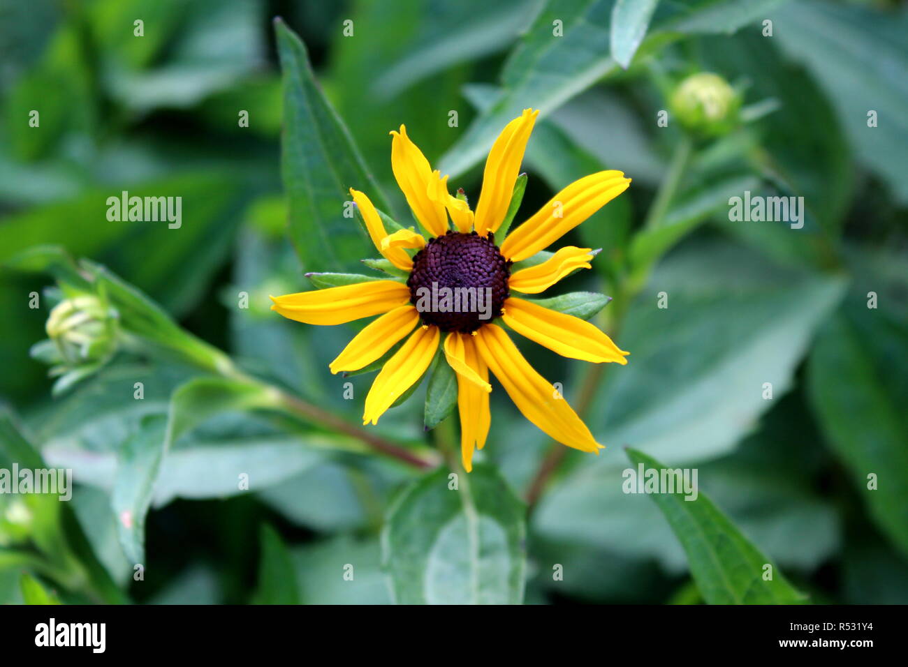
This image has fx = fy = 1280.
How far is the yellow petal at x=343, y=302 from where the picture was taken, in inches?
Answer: 7.5
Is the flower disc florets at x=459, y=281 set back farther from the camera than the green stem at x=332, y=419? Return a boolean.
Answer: false
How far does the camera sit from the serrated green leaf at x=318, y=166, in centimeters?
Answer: 21.4
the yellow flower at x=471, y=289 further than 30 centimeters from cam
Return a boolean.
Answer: false
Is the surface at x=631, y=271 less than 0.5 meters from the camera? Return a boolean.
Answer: true
